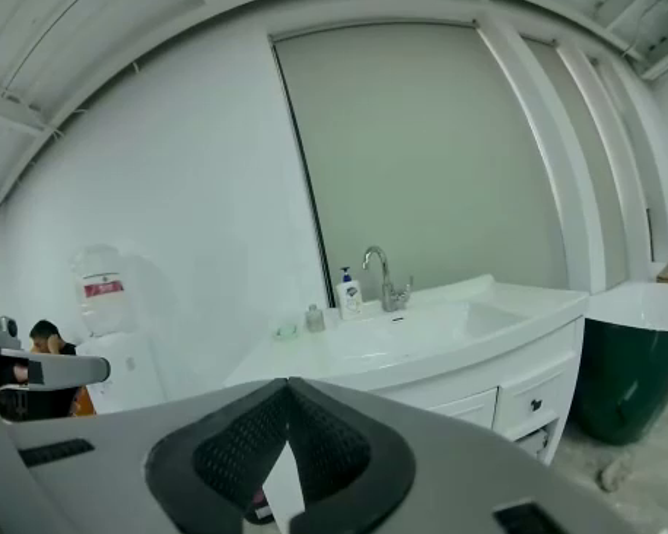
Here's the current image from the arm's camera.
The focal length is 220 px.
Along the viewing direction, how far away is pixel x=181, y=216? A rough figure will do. About 92cm
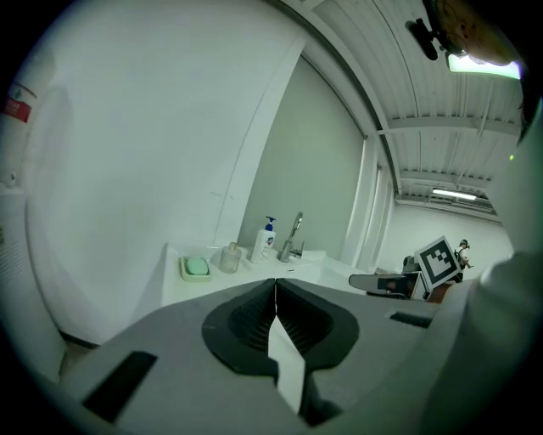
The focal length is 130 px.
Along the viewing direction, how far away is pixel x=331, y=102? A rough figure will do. About 100cm
